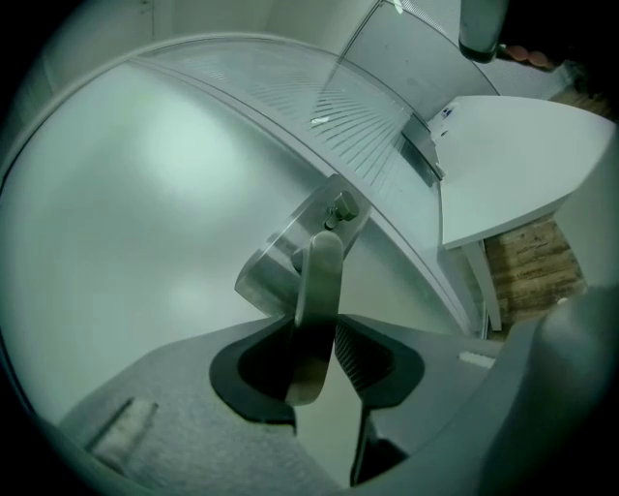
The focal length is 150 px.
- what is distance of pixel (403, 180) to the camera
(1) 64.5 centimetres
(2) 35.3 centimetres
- 2
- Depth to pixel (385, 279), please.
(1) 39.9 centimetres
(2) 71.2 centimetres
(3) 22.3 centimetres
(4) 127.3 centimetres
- 3
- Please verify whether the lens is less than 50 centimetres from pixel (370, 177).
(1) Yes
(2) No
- 1
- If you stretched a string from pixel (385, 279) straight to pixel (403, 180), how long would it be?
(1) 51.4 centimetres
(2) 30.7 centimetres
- 2
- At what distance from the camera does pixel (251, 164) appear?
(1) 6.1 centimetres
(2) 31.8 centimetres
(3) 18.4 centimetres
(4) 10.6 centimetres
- 3
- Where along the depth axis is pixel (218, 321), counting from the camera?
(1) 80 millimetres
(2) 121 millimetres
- 2
